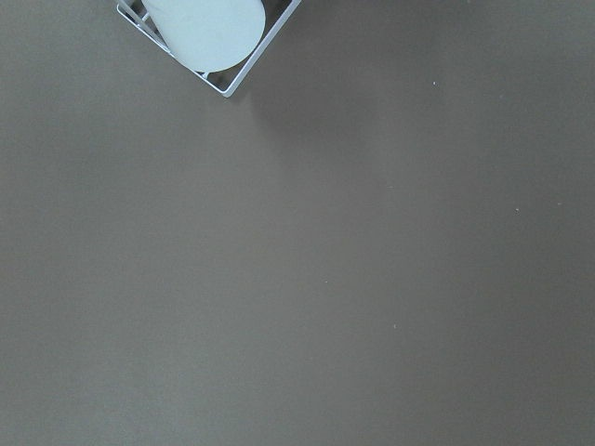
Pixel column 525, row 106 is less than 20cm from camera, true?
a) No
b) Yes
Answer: a)
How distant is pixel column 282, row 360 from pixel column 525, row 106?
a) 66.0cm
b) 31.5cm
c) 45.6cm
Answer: b)
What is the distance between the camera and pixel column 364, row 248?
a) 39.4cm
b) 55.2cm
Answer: a)
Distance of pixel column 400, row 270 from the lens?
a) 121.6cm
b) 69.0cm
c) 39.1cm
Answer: c)
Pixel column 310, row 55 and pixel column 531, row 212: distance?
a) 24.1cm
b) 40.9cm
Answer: a)
